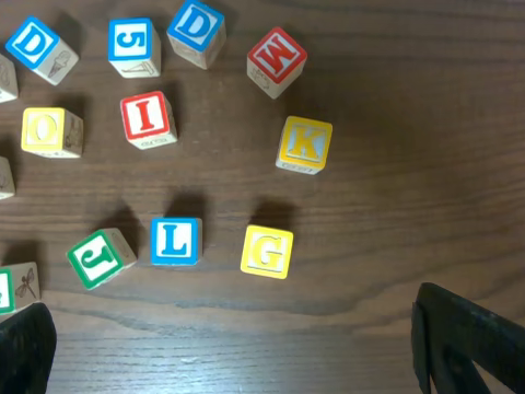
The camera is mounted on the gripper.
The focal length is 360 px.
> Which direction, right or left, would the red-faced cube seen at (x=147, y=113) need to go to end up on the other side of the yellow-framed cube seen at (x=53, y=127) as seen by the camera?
Left
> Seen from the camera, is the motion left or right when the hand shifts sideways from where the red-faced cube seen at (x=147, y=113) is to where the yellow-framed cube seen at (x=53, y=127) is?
Left
